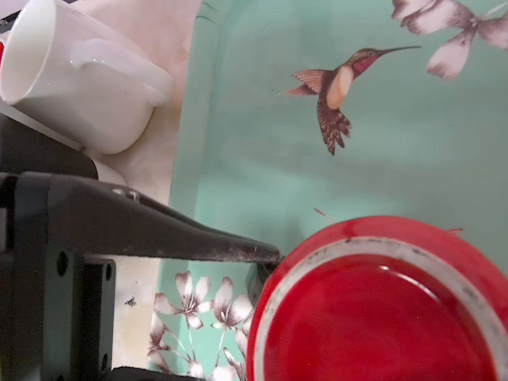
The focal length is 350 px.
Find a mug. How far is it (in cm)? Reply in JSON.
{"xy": [78, 77], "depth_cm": 24.9}
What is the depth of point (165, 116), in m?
0.299
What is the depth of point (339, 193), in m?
0.199
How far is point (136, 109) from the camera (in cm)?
28.8
